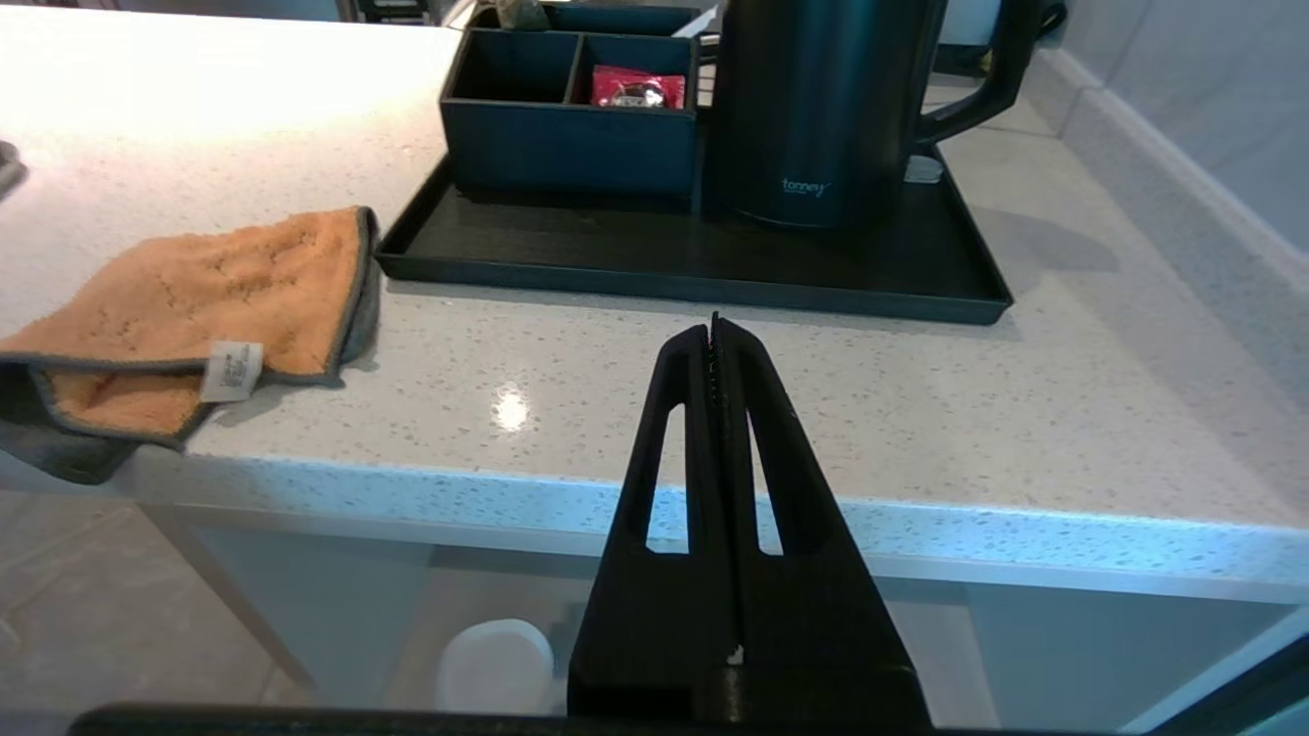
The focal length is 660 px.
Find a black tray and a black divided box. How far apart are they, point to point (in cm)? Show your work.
Black tray: pixel (625, 246), depth ≈ 40.7 cm
Black divided box: pixel (534, 141), depth ≈ 42.8 cm
Difference in the image plane ≈ 9.4 cm
Depth difference = 42.8 - 40.7 = 2.1 cm
Straight-line distance = sqrt(difference in the image plane^2 + depth difference^2) = sqrt(9.4^2 + 2.1^2) = 9.6 cm
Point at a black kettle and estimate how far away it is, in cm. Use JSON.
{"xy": [820, 129], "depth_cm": 38.1}
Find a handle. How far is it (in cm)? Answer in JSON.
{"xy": [965, 113], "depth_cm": 41.6}
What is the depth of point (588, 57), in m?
0.462
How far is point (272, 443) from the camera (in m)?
0.288
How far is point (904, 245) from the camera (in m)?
0.411
